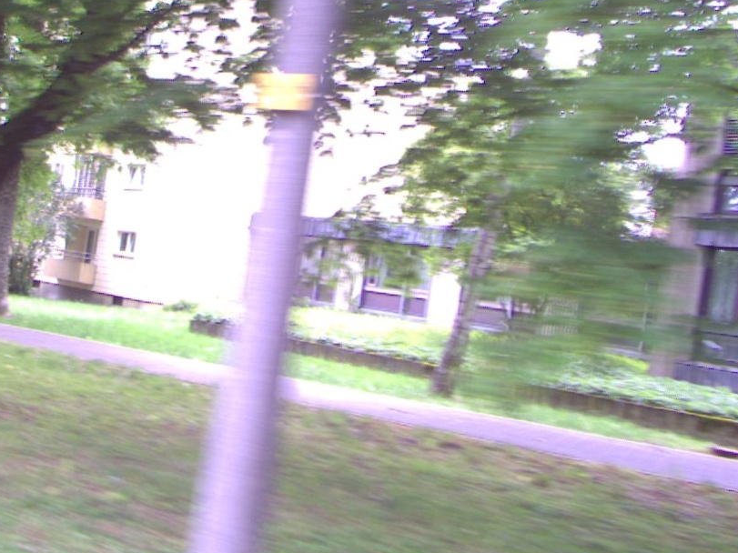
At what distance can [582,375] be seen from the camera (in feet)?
10.4

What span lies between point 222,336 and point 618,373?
20199mm

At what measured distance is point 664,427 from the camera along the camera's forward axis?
1543cm

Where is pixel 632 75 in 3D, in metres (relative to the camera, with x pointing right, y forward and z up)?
(0.89, 3.22, 0.66)

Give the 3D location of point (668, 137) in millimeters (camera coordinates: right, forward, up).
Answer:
(887, 2836, 399)

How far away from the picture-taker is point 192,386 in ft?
42.0

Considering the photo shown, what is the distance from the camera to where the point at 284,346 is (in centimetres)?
356

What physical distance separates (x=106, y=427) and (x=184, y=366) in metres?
6.41

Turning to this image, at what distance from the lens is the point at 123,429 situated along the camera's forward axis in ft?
30.0

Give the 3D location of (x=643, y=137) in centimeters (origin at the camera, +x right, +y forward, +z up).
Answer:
(90, 315, 44)

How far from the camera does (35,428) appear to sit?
25.7 feet

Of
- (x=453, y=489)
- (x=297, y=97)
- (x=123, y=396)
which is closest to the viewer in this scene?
(x=297, y=97)

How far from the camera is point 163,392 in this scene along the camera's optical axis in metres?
12.0

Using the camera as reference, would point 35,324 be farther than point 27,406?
Yes

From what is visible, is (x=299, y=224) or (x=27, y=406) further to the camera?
(x=27, y=406)

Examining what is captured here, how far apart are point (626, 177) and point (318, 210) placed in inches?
45.9

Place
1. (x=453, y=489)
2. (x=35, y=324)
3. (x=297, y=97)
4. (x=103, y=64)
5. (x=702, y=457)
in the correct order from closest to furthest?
1. (x=297, y=97)
2. (x=103, y=64)
3. (x=453, y=489)
4. (x=702, y=457)
5. (x=35, y=324)

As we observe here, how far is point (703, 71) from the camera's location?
2950 mm

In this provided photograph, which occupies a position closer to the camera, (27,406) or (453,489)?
(453,489)

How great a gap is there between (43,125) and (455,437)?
582 cm

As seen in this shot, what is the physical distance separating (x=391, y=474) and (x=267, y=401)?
223 inches

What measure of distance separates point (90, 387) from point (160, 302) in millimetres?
23109

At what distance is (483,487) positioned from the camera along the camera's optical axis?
8996mm
